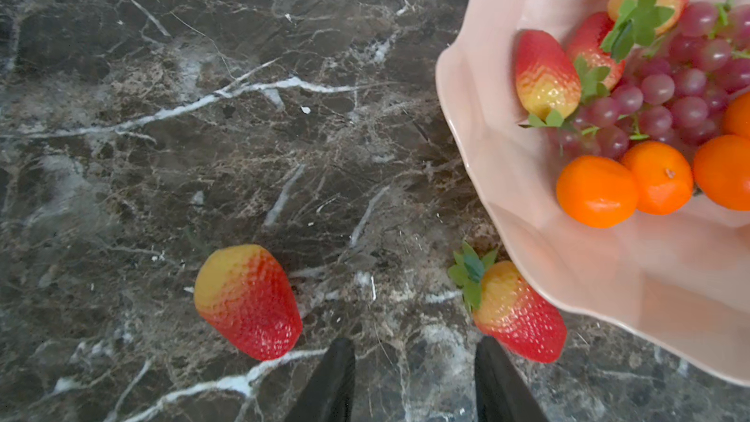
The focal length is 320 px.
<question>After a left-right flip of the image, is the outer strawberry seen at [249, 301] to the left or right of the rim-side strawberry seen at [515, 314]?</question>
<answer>Right.</answer>
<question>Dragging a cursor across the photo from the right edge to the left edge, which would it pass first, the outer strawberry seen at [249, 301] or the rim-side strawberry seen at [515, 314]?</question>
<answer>The rim-side strawberry.</answer>
